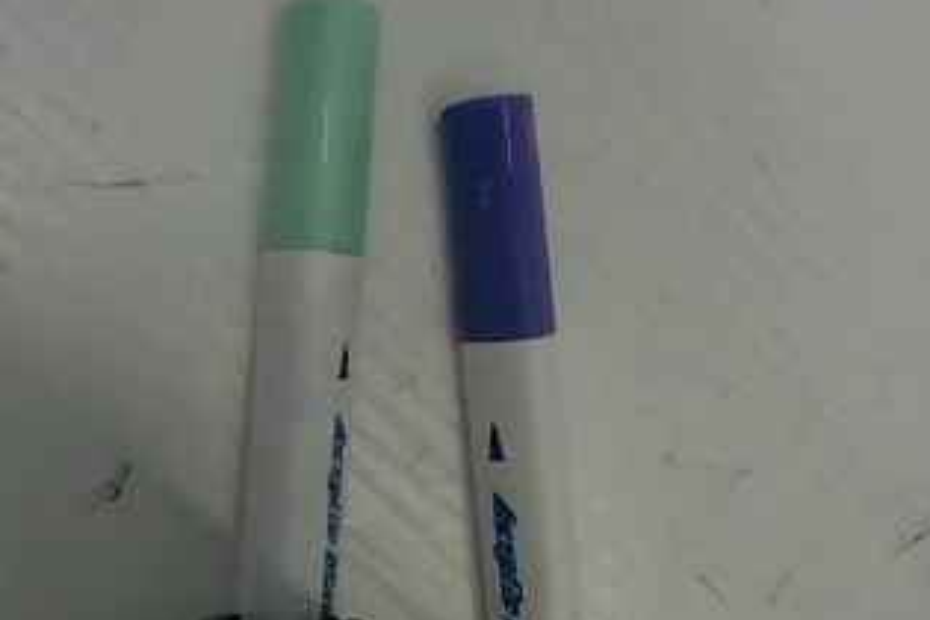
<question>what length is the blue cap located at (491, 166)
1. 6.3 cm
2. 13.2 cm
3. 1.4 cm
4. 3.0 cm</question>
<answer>4</answer>
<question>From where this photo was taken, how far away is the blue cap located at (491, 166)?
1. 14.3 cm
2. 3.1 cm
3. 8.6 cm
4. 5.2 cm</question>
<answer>1</answer>
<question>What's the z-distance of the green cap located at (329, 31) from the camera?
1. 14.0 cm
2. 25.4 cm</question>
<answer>1</answer>
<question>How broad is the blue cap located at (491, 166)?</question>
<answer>1.1 cm.</answer>
